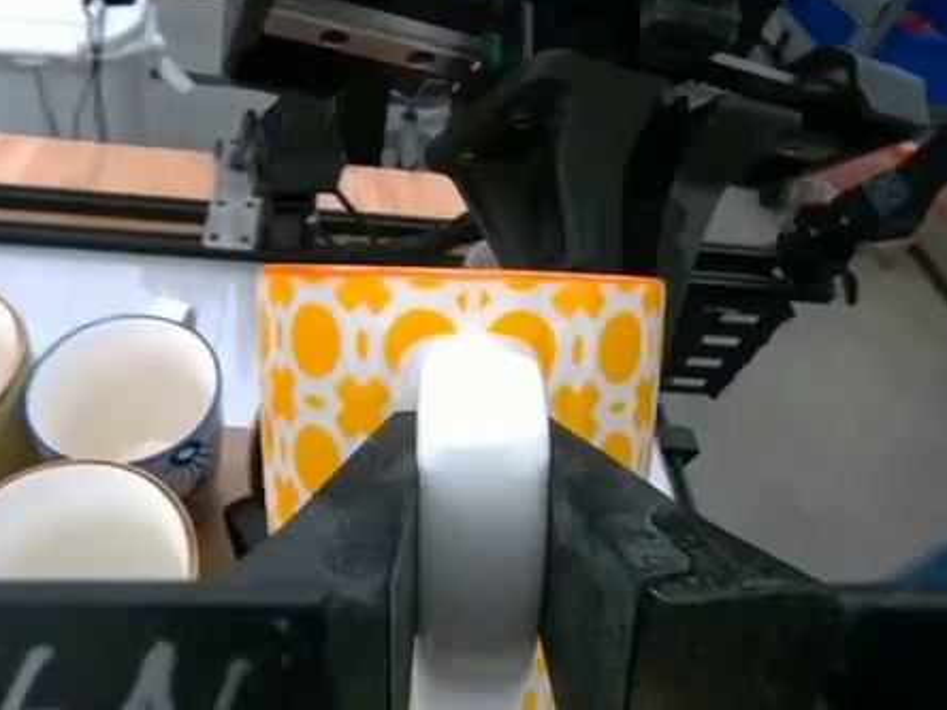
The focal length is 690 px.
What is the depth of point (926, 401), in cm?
207.9
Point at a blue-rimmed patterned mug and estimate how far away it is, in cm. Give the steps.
Pixel: (124, 386)
Edges: (41, 358), (221, 412)
Apparent size = √((221 - 41)² + (412 - 358)²) = 188 px
Real size ≈ 8.5 cm
Depth = focal length × real size / apparent size = 690 × 8.5 / 188 = 31.2 cm
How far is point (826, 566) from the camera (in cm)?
164.7
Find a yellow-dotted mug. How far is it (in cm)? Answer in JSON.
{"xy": [350, 318], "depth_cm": 11.3}
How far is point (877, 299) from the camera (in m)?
2.367
